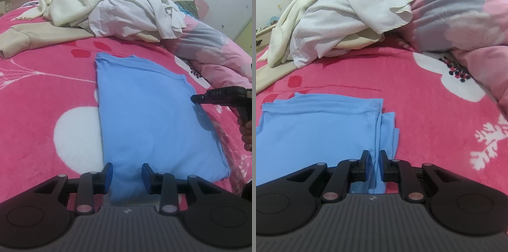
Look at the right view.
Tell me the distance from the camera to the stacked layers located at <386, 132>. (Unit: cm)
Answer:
14.5 cm
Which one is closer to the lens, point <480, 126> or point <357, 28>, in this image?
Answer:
point <480, 126>
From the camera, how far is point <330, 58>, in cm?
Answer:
31.2 cm
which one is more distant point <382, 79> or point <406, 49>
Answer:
point <406, 49>
